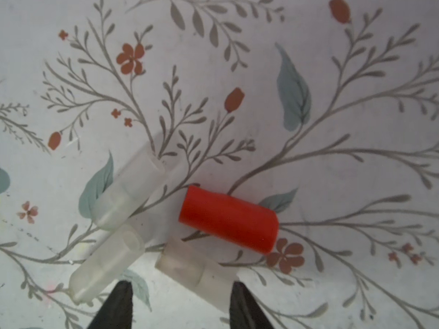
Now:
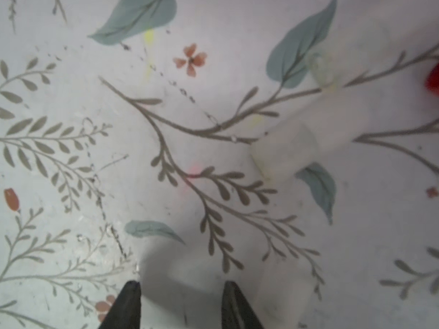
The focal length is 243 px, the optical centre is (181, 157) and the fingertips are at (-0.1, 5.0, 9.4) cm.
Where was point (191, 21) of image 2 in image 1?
[21, 186]
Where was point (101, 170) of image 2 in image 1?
out of view
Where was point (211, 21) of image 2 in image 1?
[35, 184]
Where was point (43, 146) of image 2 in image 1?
out of view
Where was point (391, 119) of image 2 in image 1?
[167, 233]
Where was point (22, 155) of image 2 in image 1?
out of view
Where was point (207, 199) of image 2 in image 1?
[64, 306]
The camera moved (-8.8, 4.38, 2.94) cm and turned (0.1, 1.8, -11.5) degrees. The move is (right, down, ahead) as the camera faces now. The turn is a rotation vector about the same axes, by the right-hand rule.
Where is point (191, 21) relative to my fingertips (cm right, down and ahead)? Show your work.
In image 1: (21, 186)
Lens distortion: small
Corrected for the turn = (21, 186) rotated by (-0.1, -1.8, 11.5) degrees = (7, 153)
Disparity in x = 7 − 191 = -184 px
Pixels from centre = 7 − 181 = -174 px
Depth = (focal length × move right − pixels from centre × move ahead) ÷ disparity = (243 × (-8.8) − (-174) × 2.94) ÷ (-184) = (-2138.4 − (-511.56)) ÷ (-184) = -1626.84 ÷ (-184) = 8.8 cm
Right of the camera ≈ 0.4 cm
Down from the camera ≈ -4.6 cm
From the fingertips = (right, down, depth) − fingertips = (0.4, -4.6, 8.8) − (-0.1, 5.0, 9.4) = (0.5, -9.6, -0.6) cm
Would closing now pinch that exact spot? no
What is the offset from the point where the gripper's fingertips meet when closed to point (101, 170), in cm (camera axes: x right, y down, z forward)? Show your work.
In image 1: out of view, so can't triangulate
Depth by eye ≈ 9.9 cm
Right of the camera = (x − centre x) × depth ÷ focal length = (101 − 181) × 9.9 ÷ 243 = -3.3 cm
Down from the camera = (y − centre y) × depth ÷ focal length = (170 − 157) × 9.9 ÷ 243 = 0.5 cm
From the fingertips = (right, down, depth) − fingertips = (-3.3, 0.5, 9.9) − (-0.1, 5.0, 9.4) = (-3.2, -4.5, 0.5) cm
Would closing now pinch that exact spot? no
